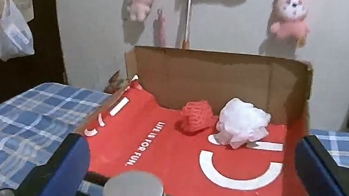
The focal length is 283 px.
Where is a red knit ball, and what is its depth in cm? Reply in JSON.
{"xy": [194, 116], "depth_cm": 49.0}
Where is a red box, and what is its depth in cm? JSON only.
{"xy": [237, 180], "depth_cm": 39.7}
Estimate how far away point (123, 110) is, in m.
0.538
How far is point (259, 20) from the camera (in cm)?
131.8
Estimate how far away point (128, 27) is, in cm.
156.5
